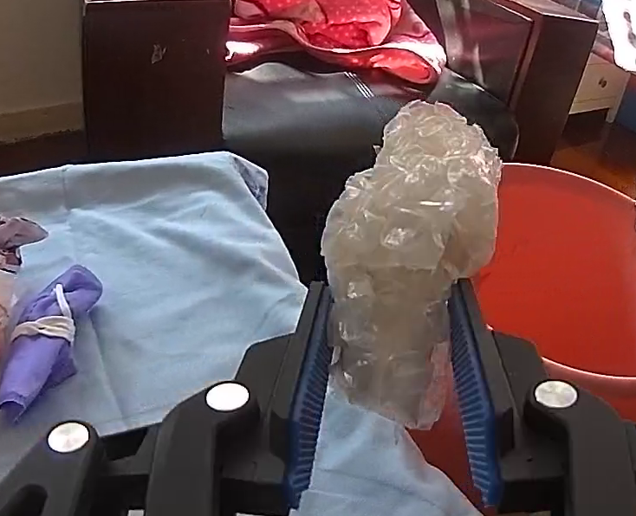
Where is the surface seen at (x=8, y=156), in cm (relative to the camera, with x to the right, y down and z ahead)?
(-80.7, -22.1, 119.6)

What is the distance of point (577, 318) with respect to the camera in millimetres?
432

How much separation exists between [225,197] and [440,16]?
86.0cm

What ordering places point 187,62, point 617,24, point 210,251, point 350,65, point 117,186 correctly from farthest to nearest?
point 617,24 → point 350,65 → point 187,62 → point 117,186 → point 210,251

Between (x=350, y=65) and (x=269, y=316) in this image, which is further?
(x=350, y=65)

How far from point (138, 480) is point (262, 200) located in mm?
363

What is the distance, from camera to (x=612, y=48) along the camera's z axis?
133.9 cm

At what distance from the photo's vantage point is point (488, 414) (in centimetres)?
7.6

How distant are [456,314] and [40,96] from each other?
1409 mm

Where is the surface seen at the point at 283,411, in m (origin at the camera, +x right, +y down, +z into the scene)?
(-0.006, 0.024, 0.080)

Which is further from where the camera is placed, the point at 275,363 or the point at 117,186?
the point at 117,186

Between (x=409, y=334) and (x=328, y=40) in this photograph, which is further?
(x=328, y=40)

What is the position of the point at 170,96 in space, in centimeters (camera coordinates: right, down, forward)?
(-18.7, -19.2, 62.4)

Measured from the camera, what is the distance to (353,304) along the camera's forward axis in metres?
0.12

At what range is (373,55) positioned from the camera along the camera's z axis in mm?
894

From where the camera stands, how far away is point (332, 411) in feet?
0.84

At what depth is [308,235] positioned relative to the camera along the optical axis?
84.3 cm

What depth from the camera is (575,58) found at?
2.885 ft

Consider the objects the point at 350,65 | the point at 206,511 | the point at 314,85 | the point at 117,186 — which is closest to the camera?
the point at 206,511

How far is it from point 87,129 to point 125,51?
0.371 ft

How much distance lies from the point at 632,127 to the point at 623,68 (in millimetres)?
608

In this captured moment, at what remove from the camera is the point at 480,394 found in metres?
0.08

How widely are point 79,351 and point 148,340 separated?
0.04 metres
